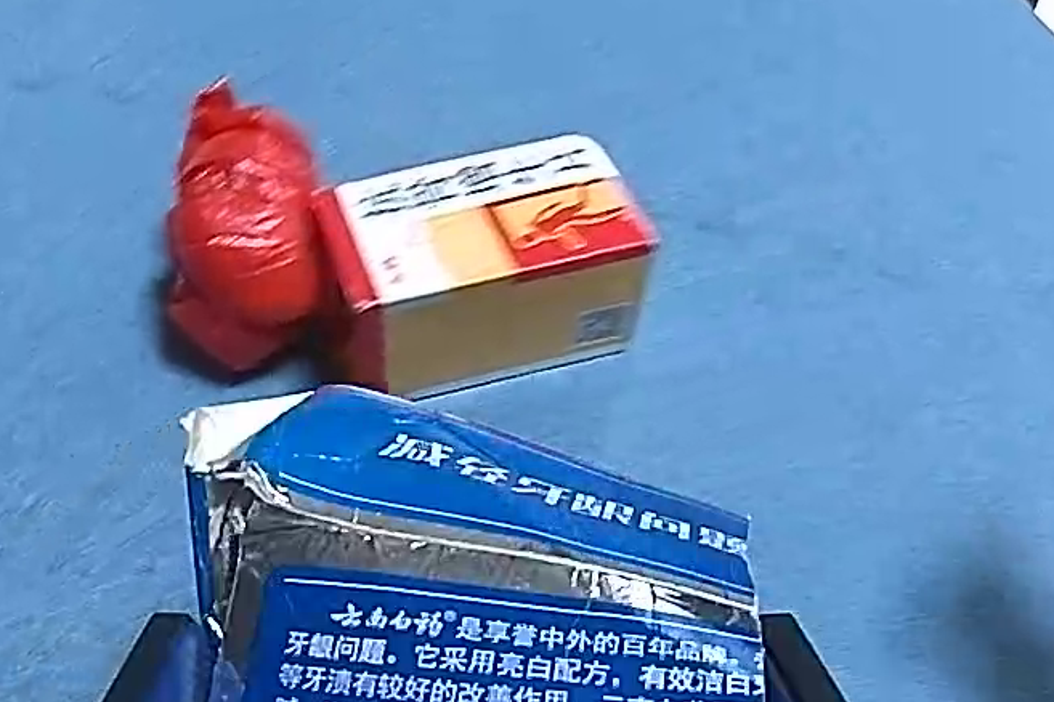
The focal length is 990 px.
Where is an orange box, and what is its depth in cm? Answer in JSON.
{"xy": [514, 258], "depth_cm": 24.7}
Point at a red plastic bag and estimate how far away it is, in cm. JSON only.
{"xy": [246, 252], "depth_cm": 25.2}
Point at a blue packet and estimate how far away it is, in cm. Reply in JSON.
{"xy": [486, 693], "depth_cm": 10.6}
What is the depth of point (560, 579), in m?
0.115
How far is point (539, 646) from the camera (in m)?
0.109
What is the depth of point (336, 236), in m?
0.251
